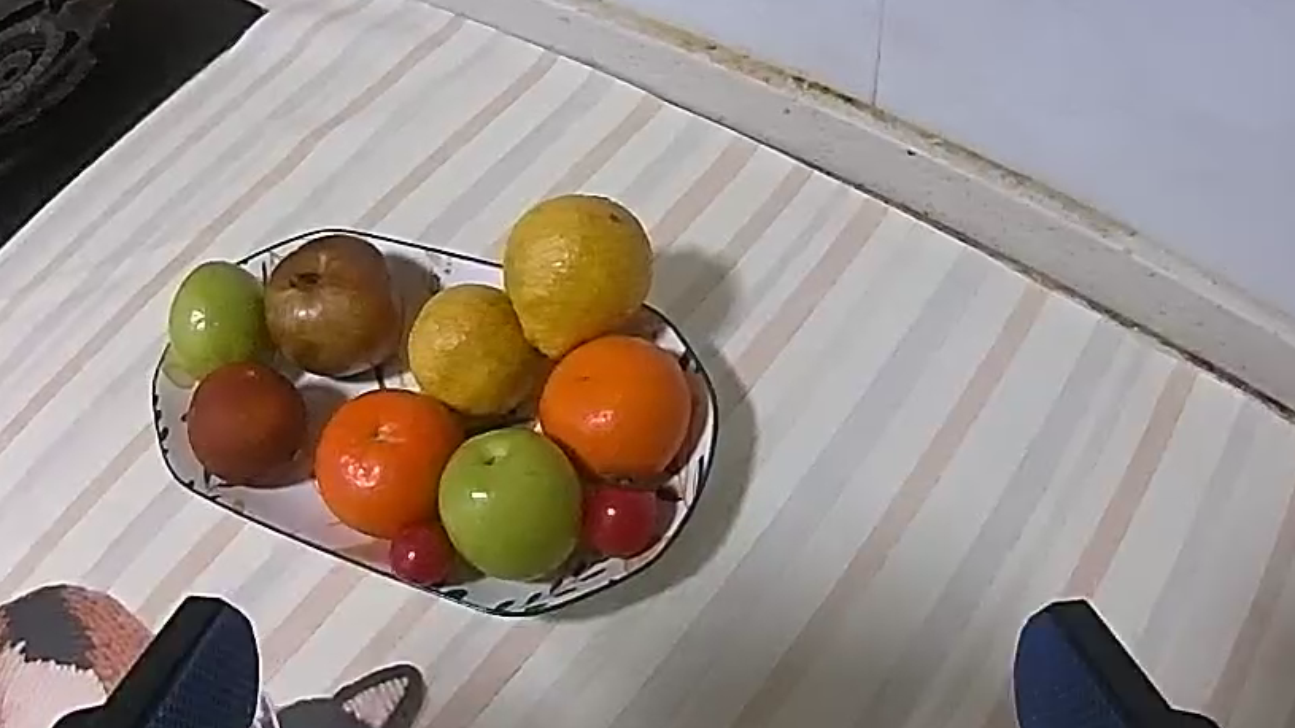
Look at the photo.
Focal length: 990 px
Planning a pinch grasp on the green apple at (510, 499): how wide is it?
5.3 cm
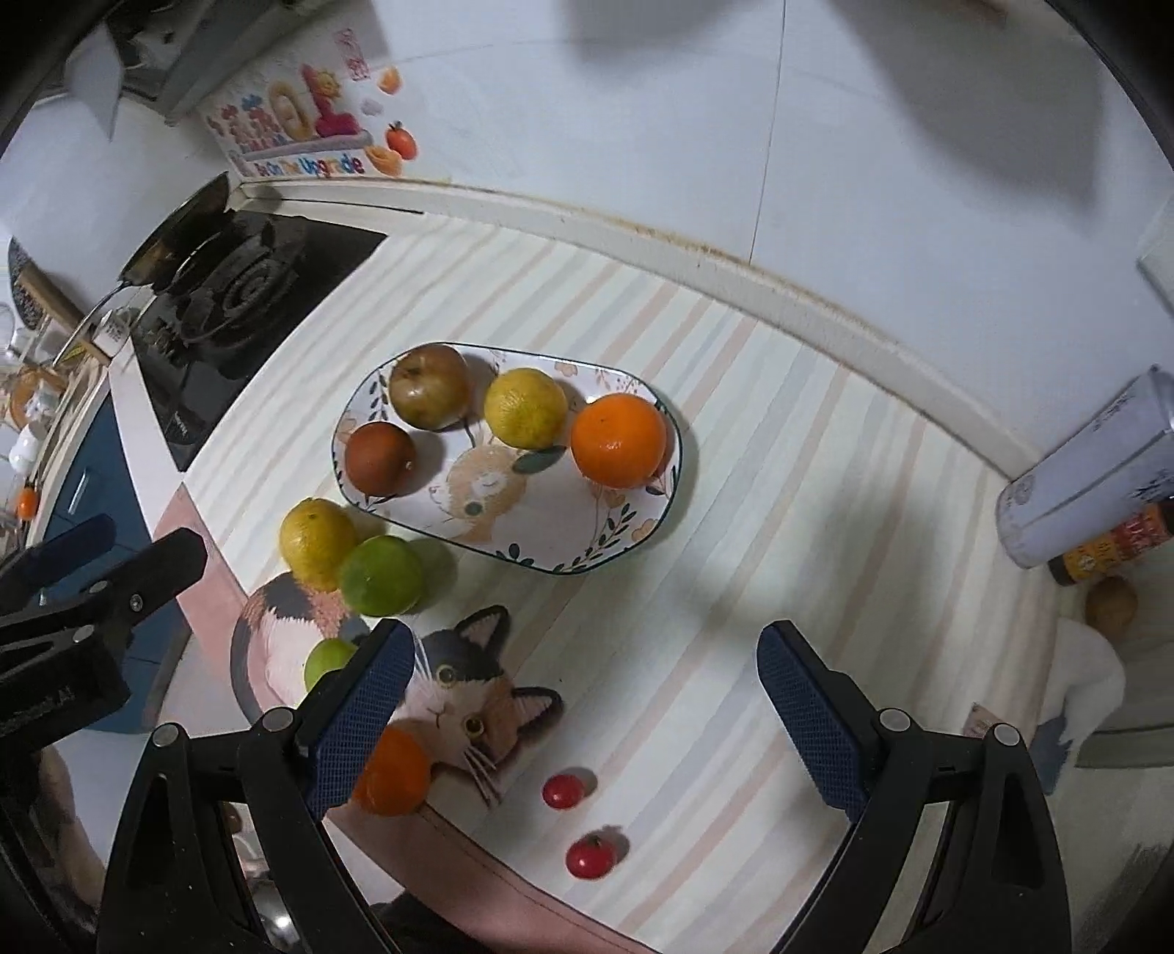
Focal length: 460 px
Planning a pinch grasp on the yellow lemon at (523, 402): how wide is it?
5.5 cm
